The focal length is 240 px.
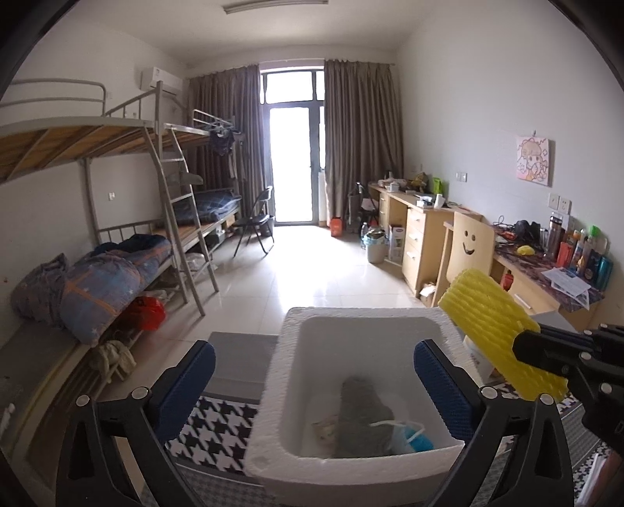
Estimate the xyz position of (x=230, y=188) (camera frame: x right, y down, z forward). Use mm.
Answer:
(-1218, -1231, 3261)

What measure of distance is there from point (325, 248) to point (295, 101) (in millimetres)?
2324

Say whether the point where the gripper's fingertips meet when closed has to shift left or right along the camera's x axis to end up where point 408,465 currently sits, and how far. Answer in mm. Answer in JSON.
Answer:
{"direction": "right", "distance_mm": 55}

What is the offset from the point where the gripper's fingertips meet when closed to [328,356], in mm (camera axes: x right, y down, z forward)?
(17, 56, 117)

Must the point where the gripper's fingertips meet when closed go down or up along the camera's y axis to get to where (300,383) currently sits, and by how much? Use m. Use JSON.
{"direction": "down", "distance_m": 0.070}

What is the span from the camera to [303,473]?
0.10 metres

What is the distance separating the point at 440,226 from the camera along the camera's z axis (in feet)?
5.12

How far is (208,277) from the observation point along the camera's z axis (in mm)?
2230

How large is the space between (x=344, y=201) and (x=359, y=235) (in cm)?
61.6

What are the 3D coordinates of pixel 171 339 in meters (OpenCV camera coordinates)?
(-0.971, 0.468, 1.400)

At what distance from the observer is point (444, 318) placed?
0.22 metres

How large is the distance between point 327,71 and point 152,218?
318.9 centimetres

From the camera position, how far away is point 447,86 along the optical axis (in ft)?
5.12

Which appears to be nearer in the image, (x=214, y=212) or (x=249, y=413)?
(x=249, y=413)

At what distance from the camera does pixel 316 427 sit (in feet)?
0.76

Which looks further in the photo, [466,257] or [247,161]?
[247,161]

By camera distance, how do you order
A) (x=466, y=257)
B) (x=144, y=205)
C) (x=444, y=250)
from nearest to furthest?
(x=466, y=257) → (x=444, y=250) → (x=144, y=205)

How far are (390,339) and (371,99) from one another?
146.85 inches

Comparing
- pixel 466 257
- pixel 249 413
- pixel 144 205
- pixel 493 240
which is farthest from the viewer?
pixel 144 205

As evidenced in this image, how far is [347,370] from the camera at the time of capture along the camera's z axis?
25.6 cm

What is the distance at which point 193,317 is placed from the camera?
1.65 meters

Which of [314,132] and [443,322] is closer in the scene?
[443,322]

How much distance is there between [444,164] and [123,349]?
311.8 centimetres

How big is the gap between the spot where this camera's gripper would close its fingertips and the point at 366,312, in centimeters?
11.7

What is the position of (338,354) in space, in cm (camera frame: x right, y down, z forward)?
(2.8, 8.9, 24.7)

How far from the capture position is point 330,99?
2.81 m

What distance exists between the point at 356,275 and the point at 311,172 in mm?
2004
